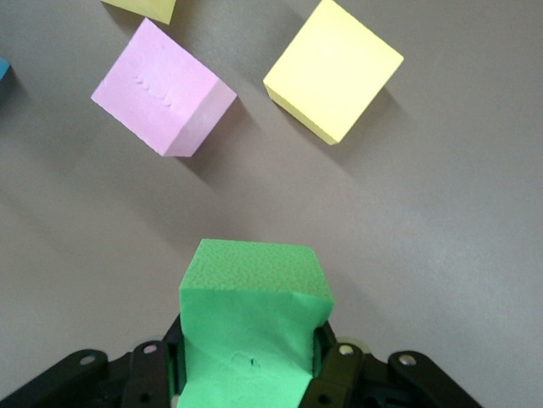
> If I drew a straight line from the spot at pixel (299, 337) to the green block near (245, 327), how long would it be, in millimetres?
22 mm
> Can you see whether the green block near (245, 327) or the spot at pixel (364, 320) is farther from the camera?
the spot at pixel (364, 320)
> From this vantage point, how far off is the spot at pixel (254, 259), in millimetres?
151 mm
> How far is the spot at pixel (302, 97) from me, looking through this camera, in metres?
0.202 m
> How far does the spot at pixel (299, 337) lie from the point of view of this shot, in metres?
0.127 m
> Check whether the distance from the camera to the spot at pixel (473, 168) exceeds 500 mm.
no
